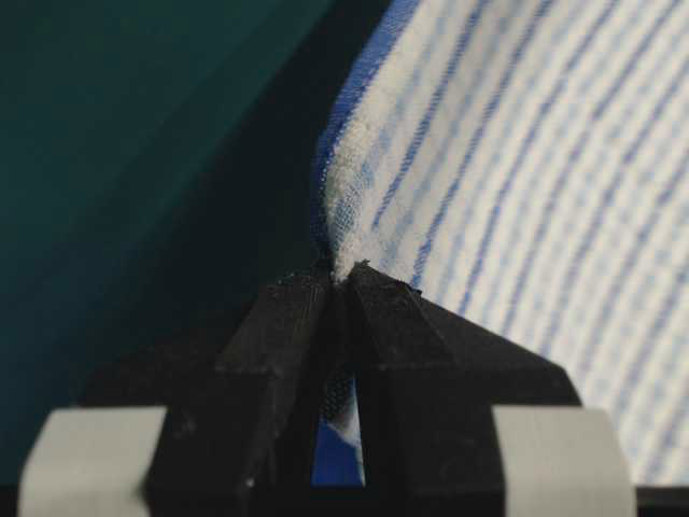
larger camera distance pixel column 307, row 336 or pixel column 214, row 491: Pixel column 307, row 336
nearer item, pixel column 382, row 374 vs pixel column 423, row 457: Pixel column 423, row 457
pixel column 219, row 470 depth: 75 millimetres
